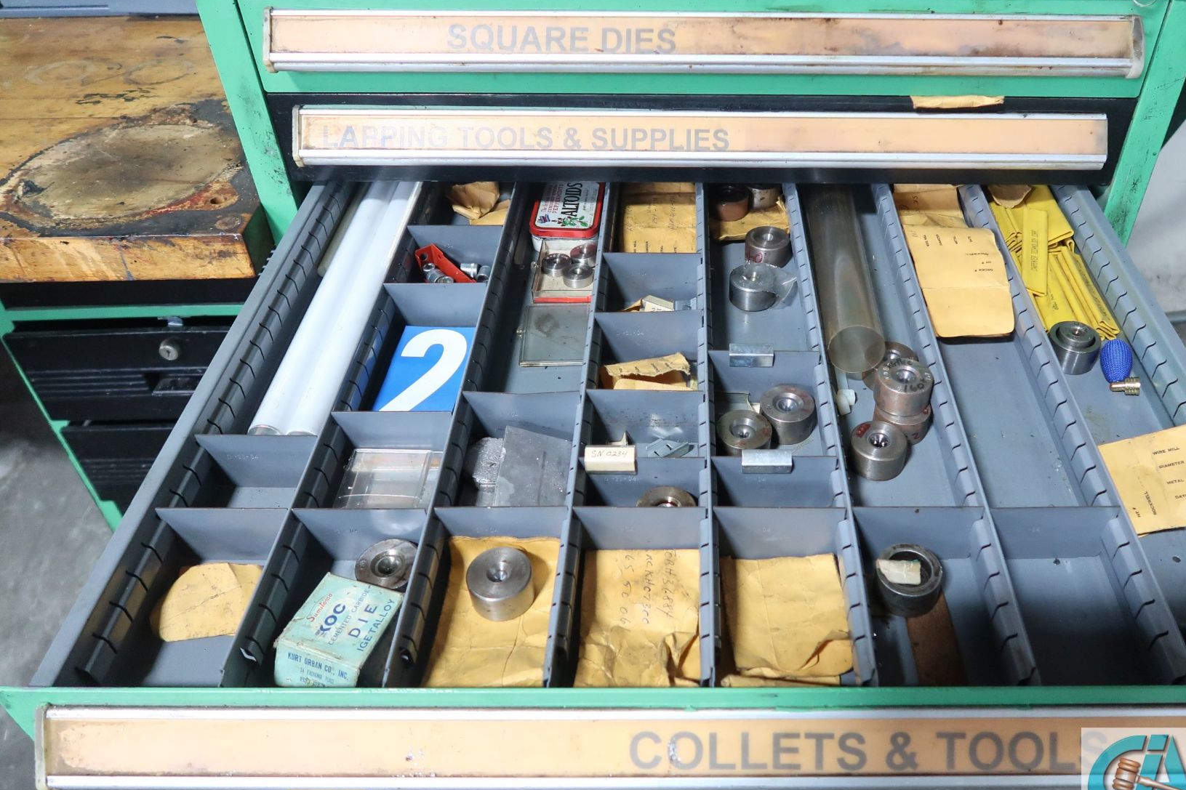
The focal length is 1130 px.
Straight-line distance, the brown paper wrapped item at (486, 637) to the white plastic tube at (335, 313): 266 millimetres.
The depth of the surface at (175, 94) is 943 millimetres.
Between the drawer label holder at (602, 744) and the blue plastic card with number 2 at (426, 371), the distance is 321 millimetres.
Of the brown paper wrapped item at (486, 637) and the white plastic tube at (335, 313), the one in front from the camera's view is the brown paper wrapped item.
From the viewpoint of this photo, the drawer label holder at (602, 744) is 517 millimetres away.
